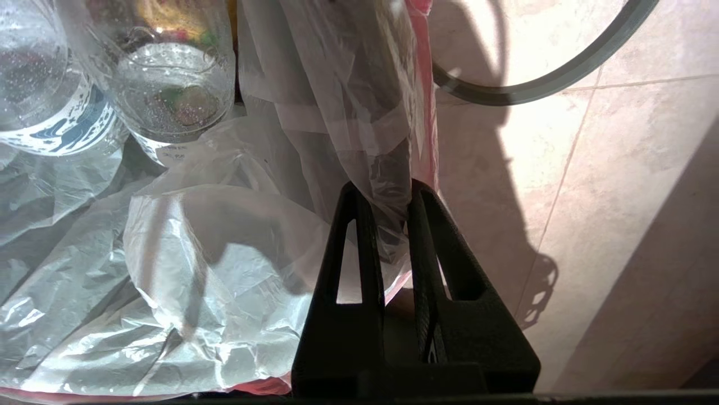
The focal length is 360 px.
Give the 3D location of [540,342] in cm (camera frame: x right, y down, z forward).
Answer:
(39.3, 30.1, 77.4)

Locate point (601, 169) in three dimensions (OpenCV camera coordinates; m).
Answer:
(0.329, -0.044, 0.483)

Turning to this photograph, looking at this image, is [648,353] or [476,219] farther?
[648,353]

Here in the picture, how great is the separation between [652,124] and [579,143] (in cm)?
8.9

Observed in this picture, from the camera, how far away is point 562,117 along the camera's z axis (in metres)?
0.429

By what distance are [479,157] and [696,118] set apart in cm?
27.3

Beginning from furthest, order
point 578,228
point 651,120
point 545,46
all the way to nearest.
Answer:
point 578,228 > point 651,120 > point 545,46

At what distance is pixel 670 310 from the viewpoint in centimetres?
74.1

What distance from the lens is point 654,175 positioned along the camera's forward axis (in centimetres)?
49.9

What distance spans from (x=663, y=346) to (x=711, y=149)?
60.0 cm

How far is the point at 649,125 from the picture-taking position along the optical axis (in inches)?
17.53

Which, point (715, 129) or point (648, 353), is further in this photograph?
point (648, 353)

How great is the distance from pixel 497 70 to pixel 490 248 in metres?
0.284

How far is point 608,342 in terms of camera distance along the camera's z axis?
802 millimetres

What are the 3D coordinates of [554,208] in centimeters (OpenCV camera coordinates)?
(28.5, 0.9, 52.2)

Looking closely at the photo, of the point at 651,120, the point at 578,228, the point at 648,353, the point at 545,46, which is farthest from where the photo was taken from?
the point at 648,353

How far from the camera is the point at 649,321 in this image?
760 millimetres

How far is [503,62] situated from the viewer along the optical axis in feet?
1.251

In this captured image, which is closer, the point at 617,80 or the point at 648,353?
the point at 617,80

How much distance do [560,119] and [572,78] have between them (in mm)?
51

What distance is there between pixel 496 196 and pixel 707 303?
0.618 m

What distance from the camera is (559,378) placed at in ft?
2.953

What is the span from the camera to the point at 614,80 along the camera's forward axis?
0.404 meters
